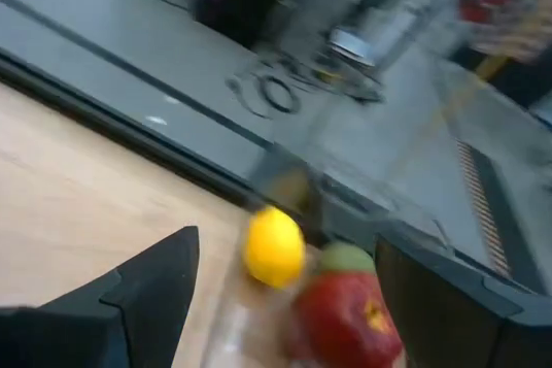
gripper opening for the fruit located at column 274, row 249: 5 cm.
